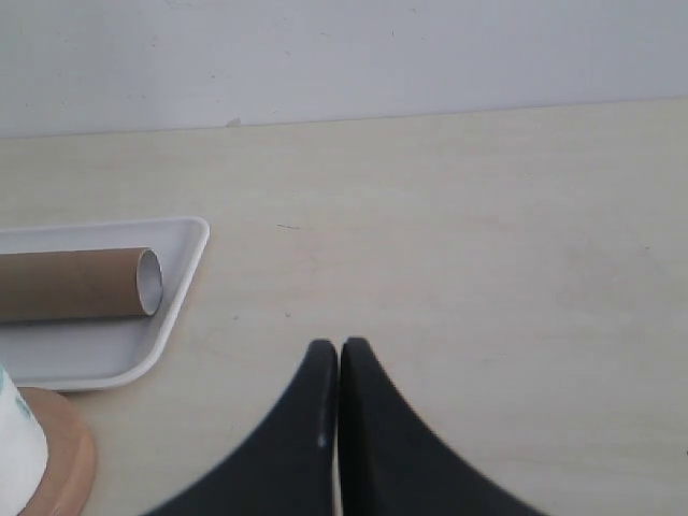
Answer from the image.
### Are the camera and the point at x=313, y=147 separated by more than 300 millimetres? Write 1 for yes and 0 for no.
1

### Distance from the point at x=110, y=310 to the point at x=497, y=84? I need it in millimeters. Reply in plain English.
The estimated distance from the point at x=110, y=310 to the point at x=497, y=84 is 486 millimetres.

### how far away is the point at x=576, y=482 from the camera in this shot
I need it in millimeters. Reply in plain English.
The camera is separated from the point at x=576, y=482 by 267 millimetres.

### How far off is the point at x=497, y=84 from whoever took this picture? I need it in millimeters. Reply in plain English.
In this image, the depth of the point at x=497, y=84 is roughly 627 millimetres.

